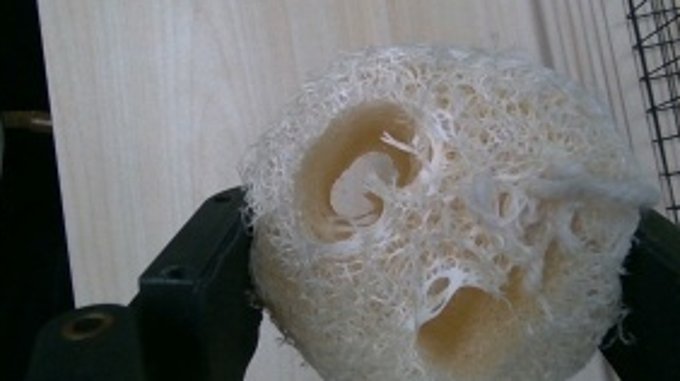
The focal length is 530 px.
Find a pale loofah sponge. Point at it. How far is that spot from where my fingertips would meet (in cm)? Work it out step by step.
Where the fingertips would meet: pixel (409, 211), depth ≈ 11.2 cm
Pale loofah sponge: pixel (437, 227), depth ≈ 7.7 cm
Forward = object depth − fingertip depth = 7.7 − 11.2 = -3.5 cm
Right of the fingertips ≈ 0.1 cm
Down from the fingertips ≈ 0.0 cm
Total distance = √(forward² + right² + down²) = √((-3.5)² + 0.1² + 0.0²) = 3.5 cm
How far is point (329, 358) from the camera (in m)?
0.082
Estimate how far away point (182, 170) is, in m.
0.219
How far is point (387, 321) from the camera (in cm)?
7.9
